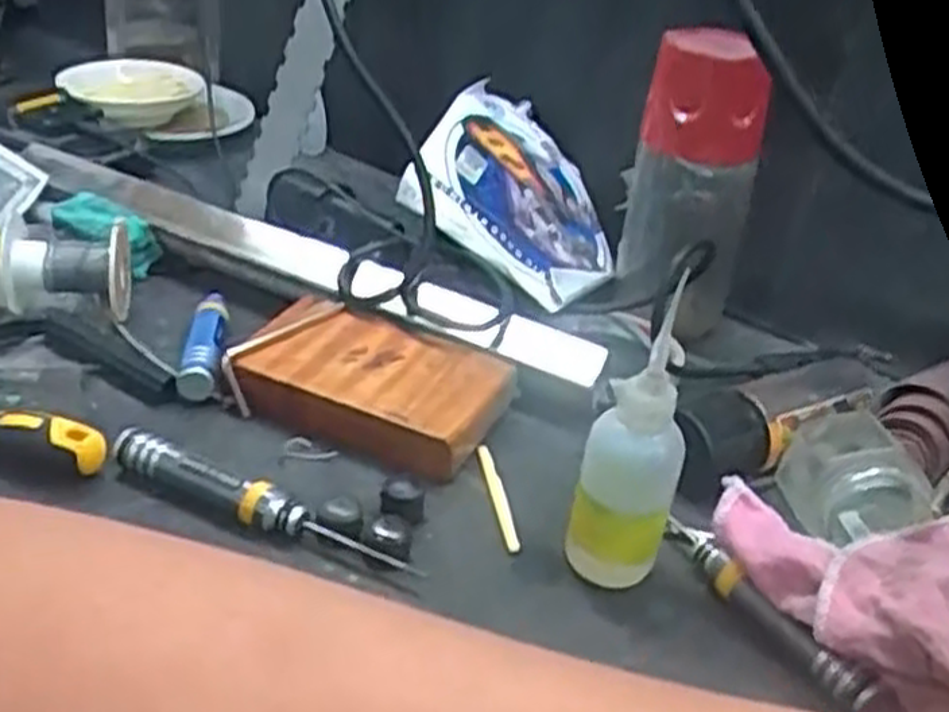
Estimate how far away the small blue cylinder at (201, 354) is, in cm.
51.3
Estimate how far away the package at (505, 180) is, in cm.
59.8
